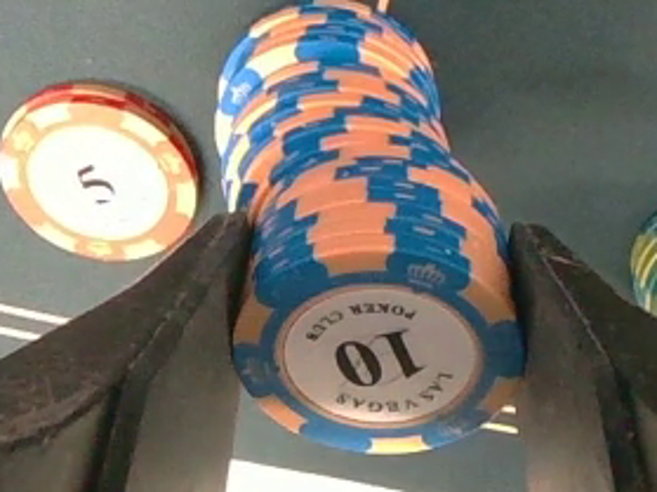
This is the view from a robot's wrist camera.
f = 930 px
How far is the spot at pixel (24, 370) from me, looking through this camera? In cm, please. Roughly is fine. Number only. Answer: 9
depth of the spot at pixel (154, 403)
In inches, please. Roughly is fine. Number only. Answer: 4
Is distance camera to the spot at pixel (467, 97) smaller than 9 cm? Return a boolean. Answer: False
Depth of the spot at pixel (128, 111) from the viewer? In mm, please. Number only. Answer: 179
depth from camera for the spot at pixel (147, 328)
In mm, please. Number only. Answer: 99
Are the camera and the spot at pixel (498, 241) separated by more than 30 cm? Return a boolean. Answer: False
